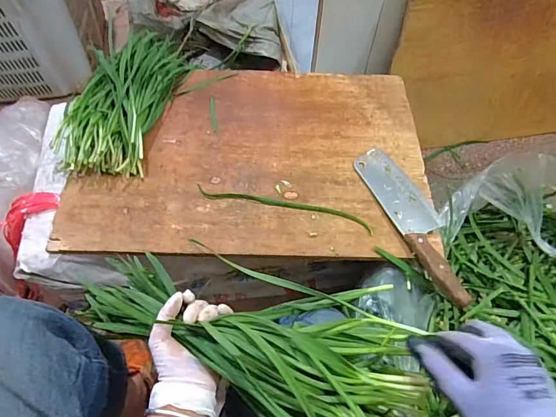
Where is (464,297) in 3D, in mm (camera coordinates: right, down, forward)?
(257, 122, 528)

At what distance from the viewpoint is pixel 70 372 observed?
1.200ft

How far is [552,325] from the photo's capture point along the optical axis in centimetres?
61.2

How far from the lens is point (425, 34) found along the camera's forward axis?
81.6cm

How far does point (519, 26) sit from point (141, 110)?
0.831 metres

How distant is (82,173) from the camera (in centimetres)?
63.3

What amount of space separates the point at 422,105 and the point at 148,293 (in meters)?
0.763

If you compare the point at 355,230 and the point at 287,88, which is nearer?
the point at 355,230

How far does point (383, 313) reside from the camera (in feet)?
1.760

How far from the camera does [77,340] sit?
402 mm

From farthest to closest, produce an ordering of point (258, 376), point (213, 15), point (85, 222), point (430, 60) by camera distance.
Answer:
point (213, 15) > point (430, 60) > point (85, 222) > point (258, 376)

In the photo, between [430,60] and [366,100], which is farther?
[430,60]

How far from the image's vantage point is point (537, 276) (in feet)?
2.198

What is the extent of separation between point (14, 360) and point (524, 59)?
1.126 metres

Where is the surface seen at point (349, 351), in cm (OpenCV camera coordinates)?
(7.4, 14.6, 39.5)

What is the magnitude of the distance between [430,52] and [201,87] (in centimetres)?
50.5

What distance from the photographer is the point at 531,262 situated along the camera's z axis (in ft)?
2.259

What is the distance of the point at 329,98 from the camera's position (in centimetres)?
75.0

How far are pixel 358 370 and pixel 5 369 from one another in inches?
12.10

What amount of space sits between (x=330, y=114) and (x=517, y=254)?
17.03 inches

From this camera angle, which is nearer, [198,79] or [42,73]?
[198,79]

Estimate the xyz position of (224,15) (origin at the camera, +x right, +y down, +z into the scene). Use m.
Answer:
(-0.167, -0.600, 1.193)

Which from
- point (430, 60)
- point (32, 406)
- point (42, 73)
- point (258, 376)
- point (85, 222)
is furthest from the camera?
point (42, 73)
